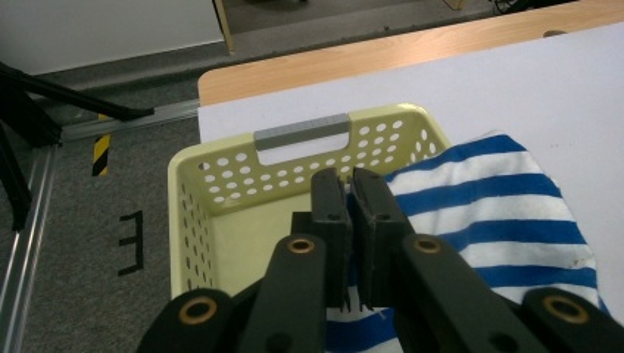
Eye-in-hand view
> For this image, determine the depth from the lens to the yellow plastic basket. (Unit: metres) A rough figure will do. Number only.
0.30
